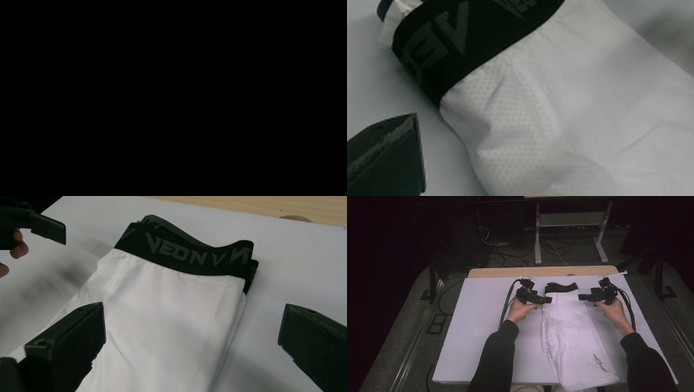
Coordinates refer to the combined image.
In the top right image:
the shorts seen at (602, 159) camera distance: 7.4 inches
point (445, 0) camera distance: 6.1 inches
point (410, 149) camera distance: 3.4 inches
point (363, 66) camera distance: 7.1 inches
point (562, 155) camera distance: 7.0 inches
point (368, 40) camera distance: 7.5 inches
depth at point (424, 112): 6.8 inches
